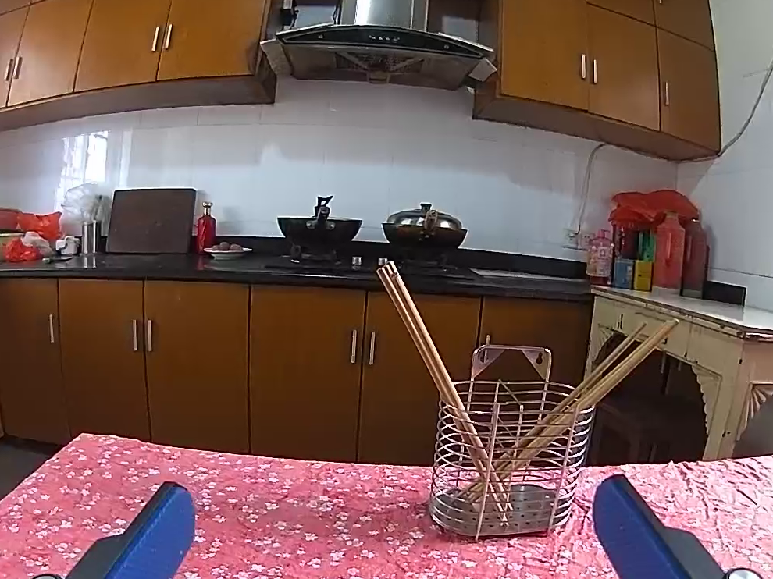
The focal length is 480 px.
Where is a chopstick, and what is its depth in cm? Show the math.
Pixel: (390, 275)
Endpoints: (383, 262), (499, 506)
Size in pixels = sqrt((499 - 383)**2 + (506 - 262)**2) = 270 px
True size ~ 24.4 cm
Depth = focal length * true size / size in pixels = 480 * 24.4 / 270 = 43.4 cm
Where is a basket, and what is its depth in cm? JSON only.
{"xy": [537, 491], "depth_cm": 48.4}
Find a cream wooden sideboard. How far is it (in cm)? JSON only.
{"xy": [746, 353], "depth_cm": 79.7}
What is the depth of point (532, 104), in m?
1.64
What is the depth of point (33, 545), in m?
0.30
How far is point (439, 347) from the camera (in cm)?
156.2
